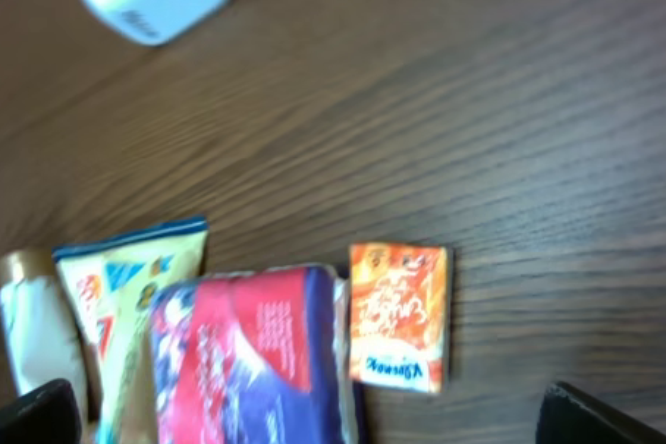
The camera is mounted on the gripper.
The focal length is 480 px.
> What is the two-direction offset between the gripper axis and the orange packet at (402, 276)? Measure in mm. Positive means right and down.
[+49, +50]
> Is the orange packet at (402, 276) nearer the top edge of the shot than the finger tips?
yes
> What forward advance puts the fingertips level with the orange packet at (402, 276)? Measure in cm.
14.1
